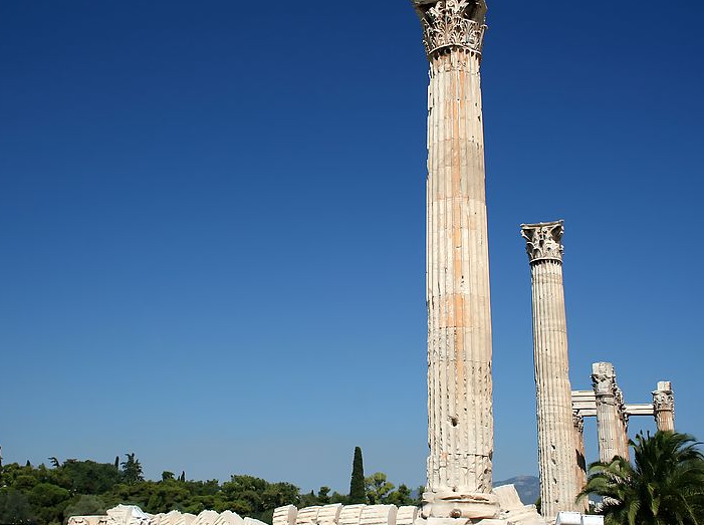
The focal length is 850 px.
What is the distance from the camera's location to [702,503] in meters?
23.9

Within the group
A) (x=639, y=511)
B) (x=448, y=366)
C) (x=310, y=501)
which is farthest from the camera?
(x=310, y=501)

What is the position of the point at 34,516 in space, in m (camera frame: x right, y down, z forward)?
(-21.97, 17.59, 58.19)

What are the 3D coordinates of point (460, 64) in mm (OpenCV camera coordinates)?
(2402, -4380, 18850)

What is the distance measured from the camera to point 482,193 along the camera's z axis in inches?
709

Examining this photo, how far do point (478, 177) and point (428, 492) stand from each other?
21.7 feet

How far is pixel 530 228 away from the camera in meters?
29.5

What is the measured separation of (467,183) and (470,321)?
2.97 metres

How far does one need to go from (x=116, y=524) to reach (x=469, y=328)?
11414 millimetres

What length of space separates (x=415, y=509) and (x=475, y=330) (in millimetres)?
4215

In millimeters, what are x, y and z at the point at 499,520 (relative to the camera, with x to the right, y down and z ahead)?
(2739, 4787, 15630)

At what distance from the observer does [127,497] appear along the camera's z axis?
6743 centimetres

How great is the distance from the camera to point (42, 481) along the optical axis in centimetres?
7338

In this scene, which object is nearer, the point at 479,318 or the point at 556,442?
the point at 479,318

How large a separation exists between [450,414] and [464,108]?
21.7ft

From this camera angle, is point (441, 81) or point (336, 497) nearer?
point (441, 81)

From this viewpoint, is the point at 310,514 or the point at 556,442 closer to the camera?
the point at 310,514

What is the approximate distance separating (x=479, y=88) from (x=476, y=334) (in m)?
5.71

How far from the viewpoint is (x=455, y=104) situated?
18487 millimetres

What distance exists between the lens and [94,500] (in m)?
59.1

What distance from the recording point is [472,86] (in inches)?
739

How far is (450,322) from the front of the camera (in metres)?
17.0

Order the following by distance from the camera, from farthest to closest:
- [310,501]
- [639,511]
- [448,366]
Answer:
[310,501] > [639,511] > [448,366]
